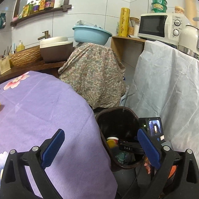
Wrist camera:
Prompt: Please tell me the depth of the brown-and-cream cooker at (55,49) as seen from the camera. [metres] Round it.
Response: 0.51

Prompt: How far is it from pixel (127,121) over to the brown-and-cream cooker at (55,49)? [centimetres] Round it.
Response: 64

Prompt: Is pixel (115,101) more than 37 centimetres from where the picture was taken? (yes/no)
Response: Yes.

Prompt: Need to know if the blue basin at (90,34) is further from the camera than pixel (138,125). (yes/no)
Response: Yes.

